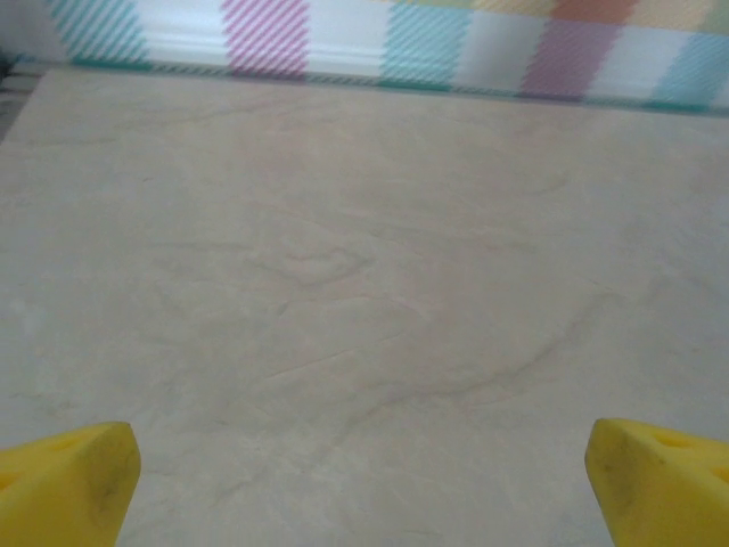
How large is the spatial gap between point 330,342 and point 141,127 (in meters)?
0.287

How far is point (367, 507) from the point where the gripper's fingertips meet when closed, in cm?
19.2

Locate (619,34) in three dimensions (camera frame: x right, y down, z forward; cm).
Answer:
(29.4, -27.1, 49.9)

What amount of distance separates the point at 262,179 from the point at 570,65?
39.4 centimetres

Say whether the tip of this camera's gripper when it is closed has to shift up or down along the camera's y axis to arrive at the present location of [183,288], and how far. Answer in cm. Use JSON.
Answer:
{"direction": "up", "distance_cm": 2.5}

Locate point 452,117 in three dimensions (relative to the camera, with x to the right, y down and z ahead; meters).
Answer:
(0.103, -0.171, 0.487)

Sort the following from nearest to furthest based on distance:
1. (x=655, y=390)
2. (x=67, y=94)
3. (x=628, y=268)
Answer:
(x=655, y=390)
(x=628, y=268)
(x=67, y=94)

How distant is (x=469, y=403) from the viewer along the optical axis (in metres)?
0.300

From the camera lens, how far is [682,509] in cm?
6.8

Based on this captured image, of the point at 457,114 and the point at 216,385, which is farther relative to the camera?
the point at 457,114

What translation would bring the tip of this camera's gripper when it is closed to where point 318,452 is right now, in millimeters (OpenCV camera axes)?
(-25, 73, 178)

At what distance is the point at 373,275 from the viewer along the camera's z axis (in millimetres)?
352

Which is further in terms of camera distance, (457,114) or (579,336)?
(457,114)

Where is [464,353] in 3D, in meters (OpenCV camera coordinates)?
(0.076, 0.057, 0.322)

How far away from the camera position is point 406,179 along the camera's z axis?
422mm

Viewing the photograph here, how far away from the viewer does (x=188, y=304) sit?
0.319m

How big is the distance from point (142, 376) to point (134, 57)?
38.8 centimetres

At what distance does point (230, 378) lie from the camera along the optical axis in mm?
292

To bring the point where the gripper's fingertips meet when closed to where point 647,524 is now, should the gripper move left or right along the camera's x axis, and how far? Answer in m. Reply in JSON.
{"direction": "right", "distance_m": 0.049}

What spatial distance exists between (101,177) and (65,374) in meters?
0.181

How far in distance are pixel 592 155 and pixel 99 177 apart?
485 mm

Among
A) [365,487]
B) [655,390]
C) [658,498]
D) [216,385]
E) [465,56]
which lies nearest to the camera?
[658,498]

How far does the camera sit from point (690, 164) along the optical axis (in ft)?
1.601

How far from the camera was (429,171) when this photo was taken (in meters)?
0.432

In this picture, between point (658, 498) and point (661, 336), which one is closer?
point (658, 498)

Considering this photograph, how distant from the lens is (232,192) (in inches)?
15.28

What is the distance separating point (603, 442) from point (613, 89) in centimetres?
59.7
